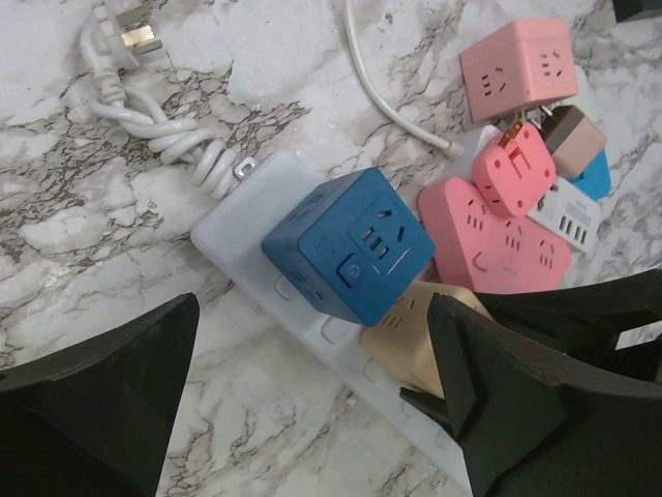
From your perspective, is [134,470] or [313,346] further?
[313,346]

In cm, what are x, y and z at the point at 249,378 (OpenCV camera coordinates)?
(-5.5, 8.1, 26.4)

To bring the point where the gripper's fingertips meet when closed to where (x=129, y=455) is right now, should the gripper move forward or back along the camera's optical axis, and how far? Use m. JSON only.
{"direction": "back", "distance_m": 0.051}

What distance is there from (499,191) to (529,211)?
53mm

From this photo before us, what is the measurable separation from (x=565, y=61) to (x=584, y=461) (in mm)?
329

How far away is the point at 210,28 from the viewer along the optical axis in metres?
0.252

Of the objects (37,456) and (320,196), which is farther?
(320,196)

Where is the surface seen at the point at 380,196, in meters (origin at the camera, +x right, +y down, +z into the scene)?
(0.022, -0.028, 0.200)

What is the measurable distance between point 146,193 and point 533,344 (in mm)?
220

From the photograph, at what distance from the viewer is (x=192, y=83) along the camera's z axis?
0.248 metres

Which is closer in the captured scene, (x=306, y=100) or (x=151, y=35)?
(x=151, y=35)

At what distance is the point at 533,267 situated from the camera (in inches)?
12.83

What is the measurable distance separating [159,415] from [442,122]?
29.7cm

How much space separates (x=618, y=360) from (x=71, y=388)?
23.1cm

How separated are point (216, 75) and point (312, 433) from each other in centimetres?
24.7

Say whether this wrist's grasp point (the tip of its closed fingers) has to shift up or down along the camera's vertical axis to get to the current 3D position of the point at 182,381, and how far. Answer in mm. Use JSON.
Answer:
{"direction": "down", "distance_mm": 24}

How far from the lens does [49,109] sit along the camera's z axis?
21.7 cm

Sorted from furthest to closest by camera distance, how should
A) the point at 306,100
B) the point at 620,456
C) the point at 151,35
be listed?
the point at 306,100 → the point at 151,35 → the point at 620,456

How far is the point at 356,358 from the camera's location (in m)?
0.261

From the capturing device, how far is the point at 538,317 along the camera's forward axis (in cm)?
22.0

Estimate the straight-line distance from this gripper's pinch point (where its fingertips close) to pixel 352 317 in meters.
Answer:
0.055

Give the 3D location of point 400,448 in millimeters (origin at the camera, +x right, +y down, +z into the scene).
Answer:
(52, 152, 315)

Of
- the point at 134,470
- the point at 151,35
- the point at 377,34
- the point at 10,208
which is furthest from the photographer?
the point at 377,34

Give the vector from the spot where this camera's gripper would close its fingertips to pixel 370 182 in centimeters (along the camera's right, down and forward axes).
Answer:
(2.4, -5.3, 4.8)

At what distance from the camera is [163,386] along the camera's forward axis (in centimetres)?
11.8

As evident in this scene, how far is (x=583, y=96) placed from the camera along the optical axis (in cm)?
40.6

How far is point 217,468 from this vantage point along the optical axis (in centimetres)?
25.6
